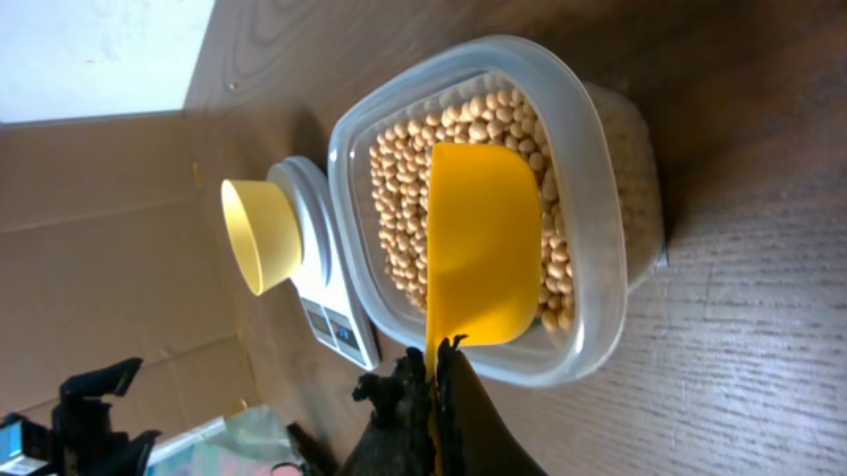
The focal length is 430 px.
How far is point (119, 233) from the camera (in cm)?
102.5
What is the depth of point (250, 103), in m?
0.578
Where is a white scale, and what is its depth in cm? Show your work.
Position in the image: (336, 316)
Endpoints: (288, 159), (347, 359)
Span in the image = √((347 − 288)² + (359 − 159)²) = 209 px
Actual span ≈ 22.0 cm
Distance from the camera = focal length × actual span / span in the image = 430 × 22.0 / 209 = 45.3 cm
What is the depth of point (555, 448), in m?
0.253
